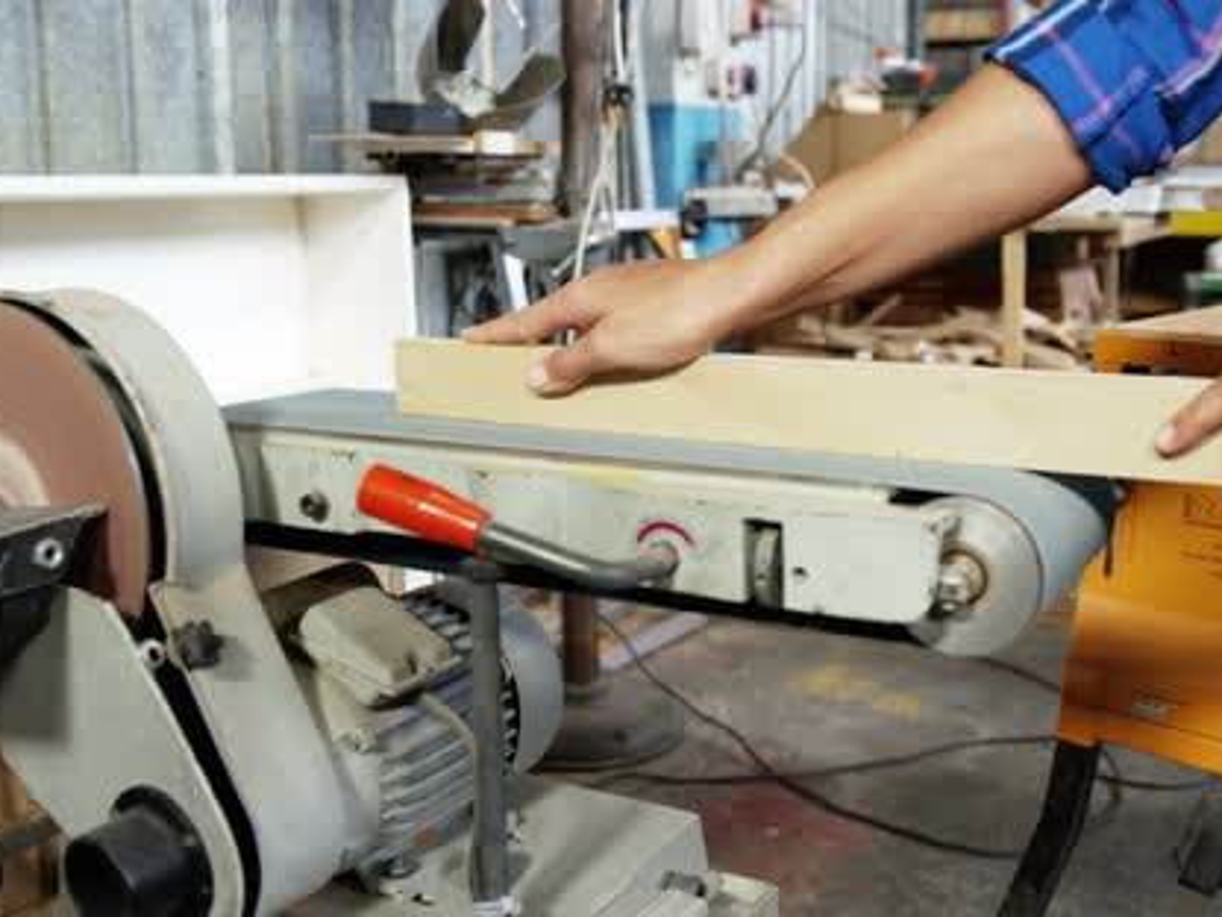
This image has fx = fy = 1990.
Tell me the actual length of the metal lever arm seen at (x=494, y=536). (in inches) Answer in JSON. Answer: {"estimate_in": 7.5}
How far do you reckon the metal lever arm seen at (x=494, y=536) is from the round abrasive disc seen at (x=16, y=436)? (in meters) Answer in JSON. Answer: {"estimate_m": 0.366}
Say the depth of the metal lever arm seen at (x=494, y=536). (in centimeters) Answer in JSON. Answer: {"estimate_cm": 115.9}
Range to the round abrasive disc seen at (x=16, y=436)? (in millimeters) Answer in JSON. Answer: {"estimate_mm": 1305}
